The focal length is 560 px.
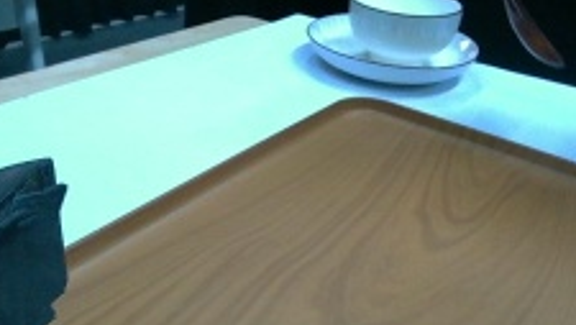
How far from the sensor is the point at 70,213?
0.33 metres

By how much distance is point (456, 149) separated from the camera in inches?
17.20

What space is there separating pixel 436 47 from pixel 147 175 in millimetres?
321

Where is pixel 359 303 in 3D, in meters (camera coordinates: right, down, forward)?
(0.036, 0.071, 0.280)

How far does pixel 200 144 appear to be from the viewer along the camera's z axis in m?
0.42

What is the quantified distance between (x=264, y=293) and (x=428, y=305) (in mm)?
83

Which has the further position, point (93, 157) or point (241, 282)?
point (93, 157)

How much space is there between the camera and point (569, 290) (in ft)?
0.98

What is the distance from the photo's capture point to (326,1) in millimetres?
1105

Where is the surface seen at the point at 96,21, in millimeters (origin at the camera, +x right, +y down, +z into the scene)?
(-927, -678, 2660)

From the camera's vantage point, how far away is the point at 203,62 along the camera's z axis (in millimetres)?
576

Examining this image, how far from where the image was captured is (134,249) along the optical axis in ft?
0.99

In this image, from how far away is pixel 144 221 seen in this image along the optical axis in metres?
0.32

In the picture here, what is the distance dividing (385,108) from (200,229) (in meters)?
0.23

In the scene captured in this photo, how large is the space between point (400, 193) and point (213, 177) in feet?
0.41

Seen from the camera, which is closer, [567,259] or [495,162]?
[567,259]

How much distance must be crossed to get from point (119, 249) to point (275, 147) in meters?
0.15

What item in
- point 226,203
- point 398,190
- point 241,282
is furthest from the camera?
point 398,190

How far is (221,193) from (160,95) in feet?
0.56

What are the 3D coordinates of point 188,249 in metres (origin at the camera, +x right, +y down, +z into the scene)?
(-0.055, 0.048, 0.307)

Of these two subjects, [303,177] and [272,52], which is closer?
[303,177]

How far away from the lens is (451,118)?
49.3cm

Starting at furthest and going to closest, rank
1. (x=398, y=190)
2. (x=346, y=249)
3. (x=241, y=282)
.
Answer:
(x=398, y=190) > (x=346, y=249) > (x=241, y=282)
